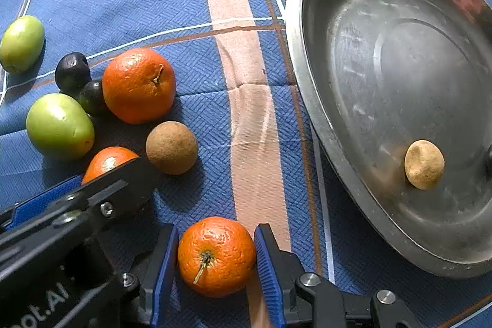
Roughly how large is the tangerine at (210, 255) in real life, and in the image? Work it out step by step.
True size ~ 3.4 cm
Edge pixels: (178, 246), (254, 268)
Apparent size = sqrt((254 - 178)**2 + (268 - 246)**2) = 79 px
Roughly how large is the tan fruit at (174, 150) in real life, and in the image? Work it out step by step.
True size ~ 2.6 cm
Edge pixels: (153, 129), (191, 167)
Apparent size = sqrt((191 - 153)**2 + (167 - 129)**2) = 54 px
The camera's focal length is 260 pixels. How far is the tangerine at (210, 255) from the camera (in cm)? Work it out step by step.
Distance from the camera = focal length * true size / apparent size = 260 * 3.4 / 79 = 11.2 cm
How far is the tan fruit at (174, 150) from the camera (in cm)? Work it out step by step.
Distance from the camera = focal length * true size / apparent size = 260 * 2.6 / 54 = 12.5 cm
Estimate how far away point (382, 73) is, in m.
0.13
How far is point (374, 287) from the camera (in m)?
0.11
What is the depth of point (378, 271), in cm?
11.4
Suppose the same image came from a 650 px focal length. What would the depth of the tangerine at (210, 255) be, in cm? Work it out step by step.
Distance from the camera = focal length * true size / apparent size = 650 * 3.4 / 79 = 28.0 cm
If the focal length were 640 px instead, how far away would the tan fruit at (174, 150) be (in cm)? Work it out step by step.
Distance from the camera = focal length * true size / apparent size = 640 * 2.6 / 54 = 30.8 cm
